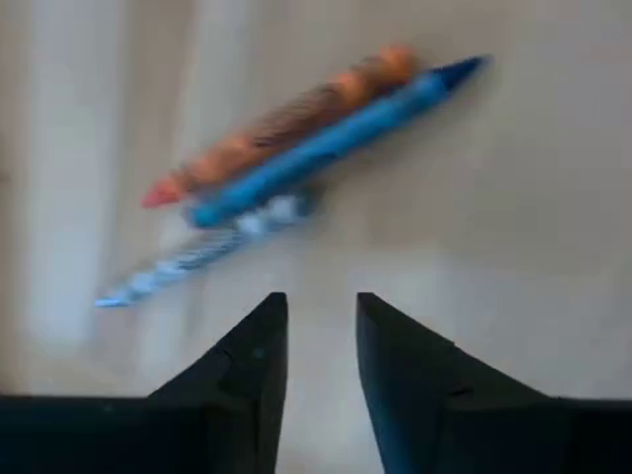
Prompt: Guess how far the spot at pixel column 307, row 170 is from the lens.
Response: 121 millimeters from the camera.

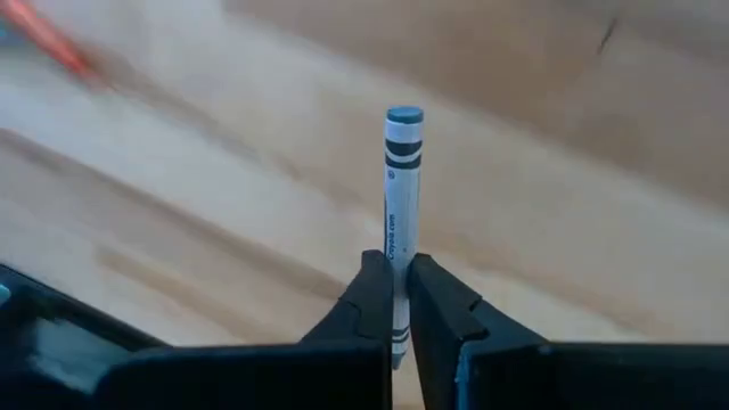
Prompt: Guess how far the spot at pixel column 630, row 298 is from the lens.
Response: 136 millimeters from the camera.

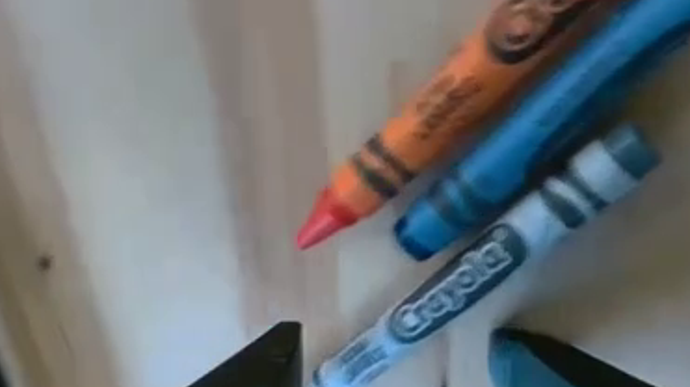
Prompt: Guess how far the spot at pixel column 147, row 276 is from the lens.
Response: 122 millimeters from the camera.

